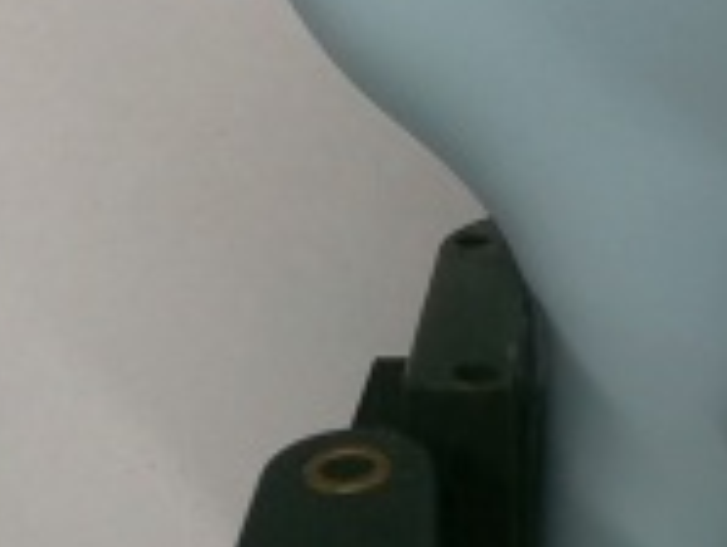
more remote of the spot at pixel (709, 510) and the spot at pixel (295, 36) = The spot at pixel (295, 36)
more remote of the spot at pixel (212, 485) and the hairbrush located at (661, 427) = The spot at pixel (212, 485)
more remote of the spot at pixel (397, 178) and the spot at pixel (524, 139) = The spot at pixel (397, 178)
